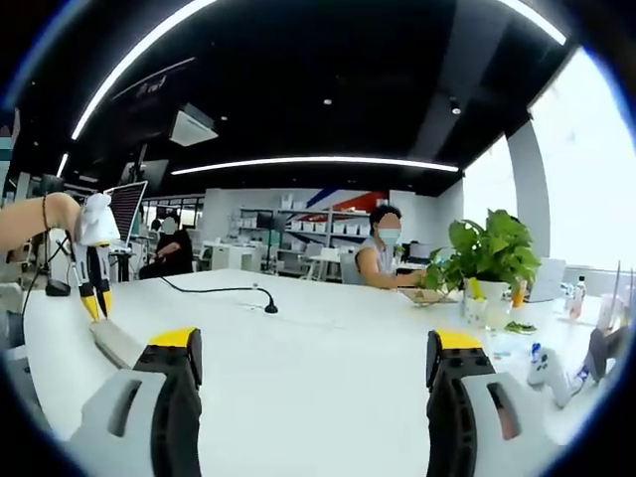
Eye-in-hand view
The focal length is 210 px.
Given the small puck at pixel (268, 307) and the person at pixel (384, 254), return the one closer to the camera.

The small puck

How far does the camera sit from the surface at (134, 239)?

1.37 m

Tell me how much more distant the surface at (262, 243) is than the potted plant at pixel (488, 254).

4.17 m

The surface at (331, 238) farther than the table at pixel (328, 397) by?

4.91 m

Give an estimate of the distance between the small puck at pixel (268, 307) and the potted plant at pixel (488, 254).

0.68 m

